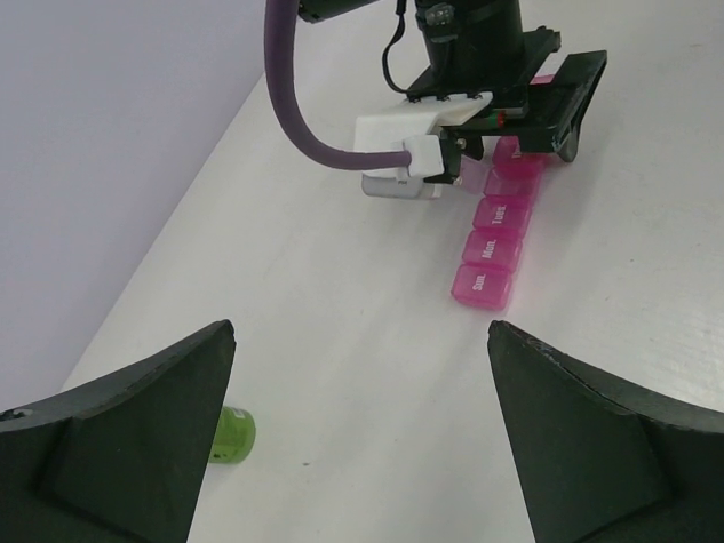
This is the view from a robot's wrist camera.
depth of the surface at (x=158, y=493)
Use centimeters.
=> It's 9.7 centimeters away.
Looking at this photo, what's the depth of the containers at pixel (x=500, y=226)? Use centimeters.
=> It's about 32.6 centimeters away.
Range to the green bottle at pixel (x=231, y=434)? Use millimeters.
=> Roughly 385 millimeters from the viewpoint.
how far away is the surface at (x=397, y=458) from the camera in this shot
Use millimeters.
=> Its depth is about 325 millimeters.
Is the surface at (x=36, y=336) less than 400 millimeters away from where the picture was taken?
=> no
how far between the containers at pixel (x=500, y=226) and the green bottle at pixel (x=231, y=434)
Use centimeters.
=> That's roughly 28.1 centimeters.
